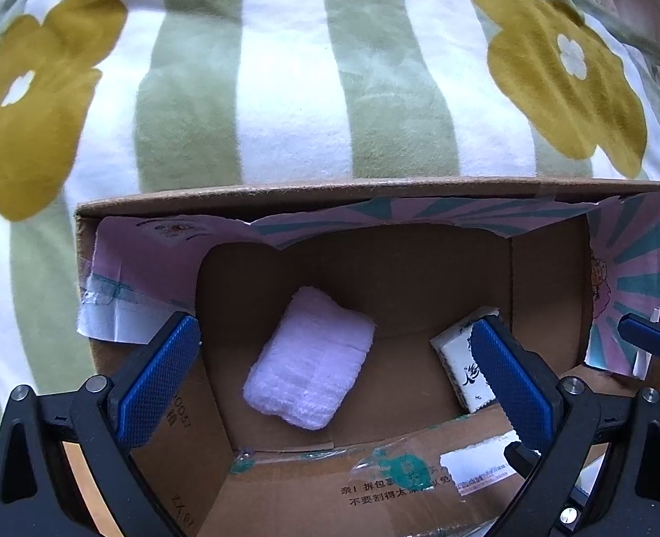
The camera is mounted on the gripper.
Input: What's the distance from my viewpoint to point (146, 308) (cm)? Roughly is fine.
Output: 13 cm.
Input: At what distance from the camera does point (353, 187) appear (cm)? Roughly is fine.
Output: 10 cm.
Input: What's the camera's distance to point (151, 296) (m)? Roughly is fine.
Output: 0.13 m.
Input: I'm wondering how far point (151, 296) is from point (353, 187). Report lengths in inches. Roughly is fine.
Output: 4 in.
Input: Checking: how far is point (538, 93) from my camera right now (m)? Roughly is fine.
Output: 0.21 m.
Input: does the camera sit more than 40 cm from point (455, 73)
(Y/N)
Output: N.
